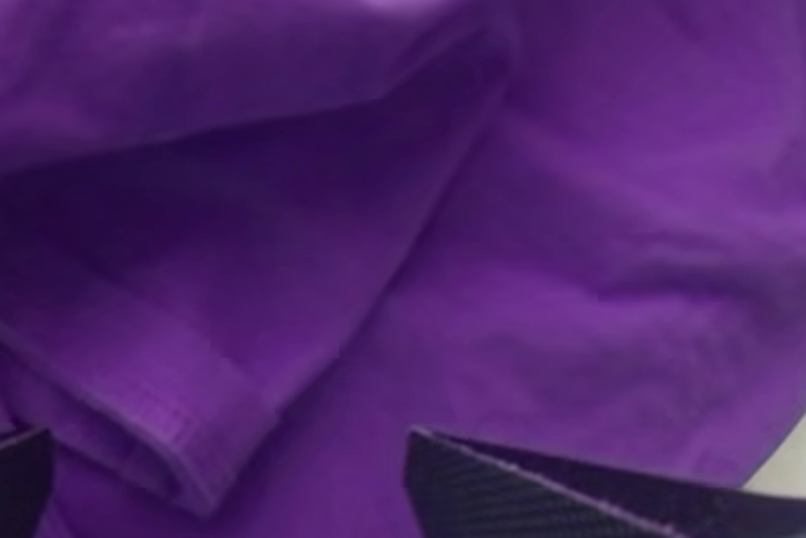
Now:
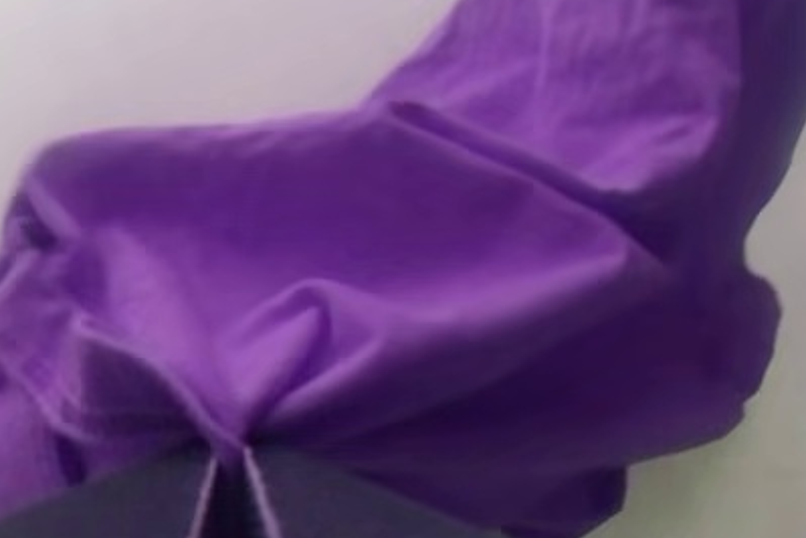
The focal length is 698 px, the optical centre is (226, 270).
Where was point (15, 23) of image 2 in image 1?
out of view
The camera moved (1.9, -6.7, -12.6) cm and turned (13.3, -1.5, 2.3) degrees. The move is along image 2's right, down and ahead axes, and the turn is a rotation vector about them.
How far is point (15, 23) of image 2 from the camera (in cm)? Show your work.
In image 1: out of view, so can't triangulate
Estimated depth ≈ 36.5 cm
